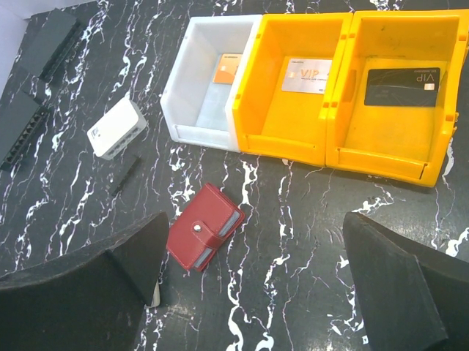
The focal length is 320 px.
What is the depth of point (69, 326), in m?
0.071
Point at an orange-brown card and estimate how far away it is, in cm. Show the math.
Location: (229, 60)
Edge pixels: (222, 82), (232, 53)
Apparent size = √((232 − 222)² + (82 − 53)²) = 31 px
Real size ≈ 5.1 cm
Distance from the camera = focal length × real size ÷ apparent size = 320 × 5.1 ÷ 31 = 52.6 cm
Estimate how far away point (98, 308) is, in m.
0.084
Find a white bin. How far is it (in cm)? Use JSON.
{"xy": [197, 99], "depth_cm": 50.4}
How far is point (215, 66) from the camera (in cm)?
52.8
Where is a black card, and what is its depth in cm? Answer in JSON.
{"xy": [399, 87], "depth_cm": 40.4}
